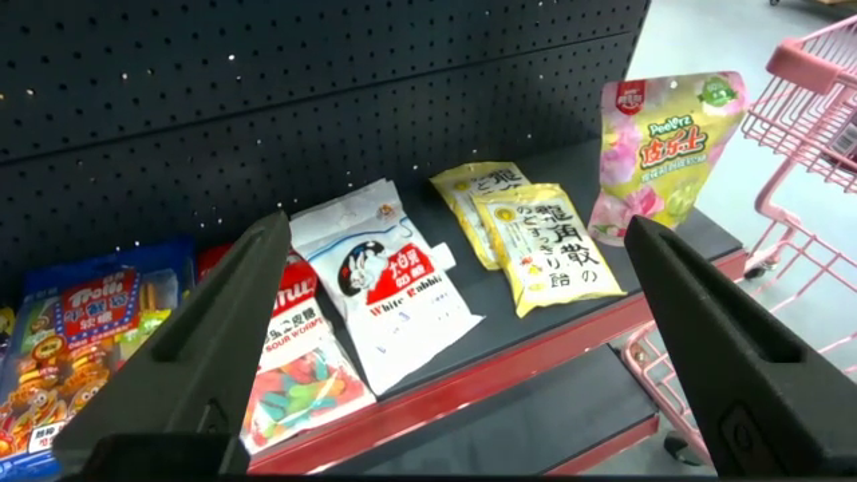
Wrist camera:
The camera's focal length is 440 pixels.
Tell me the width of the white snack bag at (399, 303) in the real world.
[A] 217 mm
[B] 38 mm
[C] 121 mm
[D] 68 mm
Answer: [C]
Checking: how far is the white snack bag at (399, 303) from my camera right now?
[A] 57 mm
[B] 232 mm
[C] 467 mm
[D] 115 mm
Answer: [C]
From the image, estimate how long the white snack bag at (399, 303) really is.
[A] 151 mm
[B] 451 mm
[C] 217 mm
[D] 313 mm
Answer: [C]
